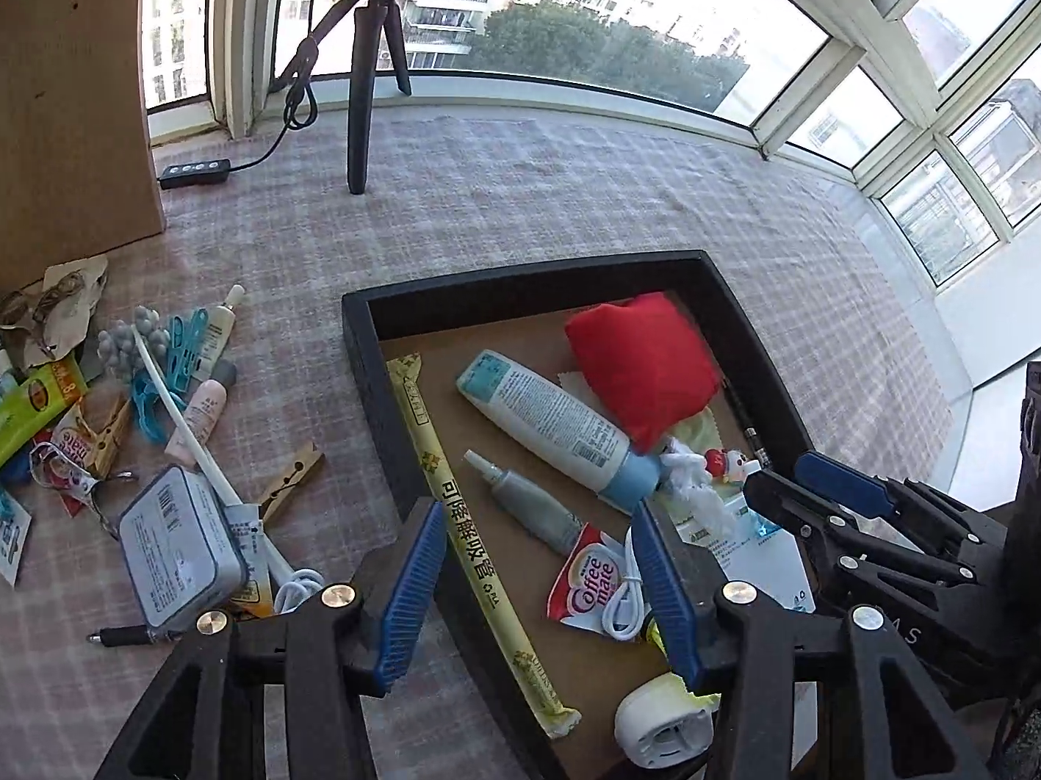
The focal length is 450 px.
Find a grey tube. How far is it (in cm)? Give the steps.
Position in the image: (533, 510)
Edges: (466, 452), (575, 544)
Size in the image = √((575 - 466)² + (544 - 452)²) = 143 px
Real size ≈ 8.6 cm
Depth = focal length × real size / size in the image = 450 × 8.6 / 143 = 27.1 cm
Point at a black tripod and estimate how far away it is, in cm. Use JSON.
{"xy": [361, 87], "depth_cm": 26.2}
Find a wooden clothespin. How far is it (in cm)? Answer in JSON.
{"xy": [294, 478], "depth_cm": 21.6}
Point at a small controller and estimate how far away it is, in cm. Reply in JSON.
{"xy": [195, 172], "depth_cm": 25.8}
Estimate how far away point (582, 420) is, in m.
0.276
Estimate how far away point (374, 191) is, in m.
0.331
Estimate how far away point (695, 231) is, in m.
0.481
